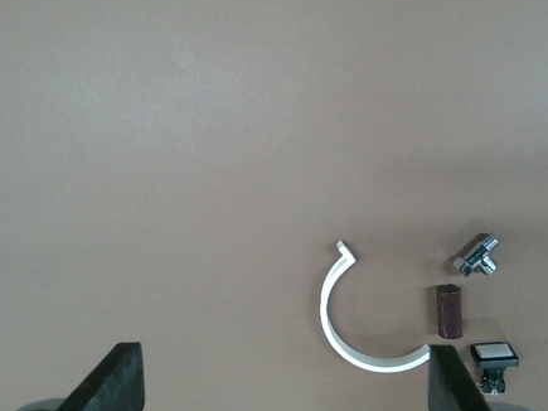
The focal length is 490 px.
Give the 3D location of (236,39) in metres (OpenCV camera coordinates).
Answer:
(-0.044, -0.196, 0.575)

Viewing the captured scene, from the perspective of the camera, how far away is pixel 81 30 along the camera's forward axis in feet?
1.940

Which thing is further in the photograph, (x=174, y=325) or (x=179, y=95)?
(x=174, y=325)

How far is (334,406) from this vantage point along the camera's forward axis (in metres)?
0.637

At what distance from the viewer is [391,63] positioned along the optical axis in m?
0.560

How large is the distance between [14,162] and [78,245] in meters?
0.128

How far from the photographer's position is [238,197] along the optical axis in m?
0.606

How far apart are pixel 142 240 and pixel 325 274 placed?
232 millimetres

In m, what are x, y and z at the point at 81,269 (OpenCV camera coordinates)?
(-0.242, 0.080, 0.641)

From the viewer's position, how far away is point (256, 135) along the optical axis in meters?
0.591

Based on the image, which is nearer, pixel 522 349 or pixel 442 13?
pixel 442 13

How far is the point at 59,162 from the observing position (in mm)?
621

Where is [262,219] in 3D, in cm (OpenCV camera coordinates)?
(-1.3, 1.7, 60.7)

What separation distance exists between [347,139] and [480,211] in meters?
0.186

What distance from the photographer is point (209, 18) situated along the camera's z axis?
574 millimetres

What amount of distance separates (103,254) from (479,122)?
0.490 metres

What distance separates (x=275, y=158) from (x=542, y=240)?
0.344 metres

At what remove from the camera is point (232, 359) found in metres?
0.641

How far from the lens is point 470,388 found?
0.122 m

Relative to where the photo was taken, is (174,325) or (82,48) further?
(174,325)

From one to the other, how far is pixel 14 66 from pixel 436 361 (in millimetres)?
625
